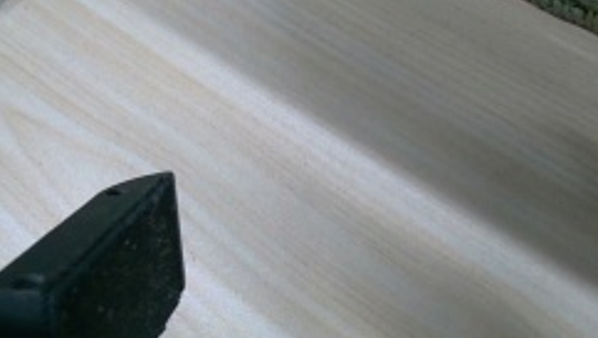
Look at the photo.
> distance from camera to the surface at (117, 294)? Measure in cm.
about 7.5 cm
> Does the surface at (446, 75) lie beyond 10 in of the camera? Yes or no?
no
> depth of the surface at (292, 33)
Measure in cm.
about 16.4 cm
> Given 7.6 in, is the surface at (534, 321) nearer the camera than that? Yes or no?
yes
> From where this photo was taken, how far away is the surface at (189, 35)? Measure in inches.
about 6.8 in
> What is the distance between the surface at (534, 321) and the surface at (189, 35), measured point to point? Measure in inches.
about 5.2 in
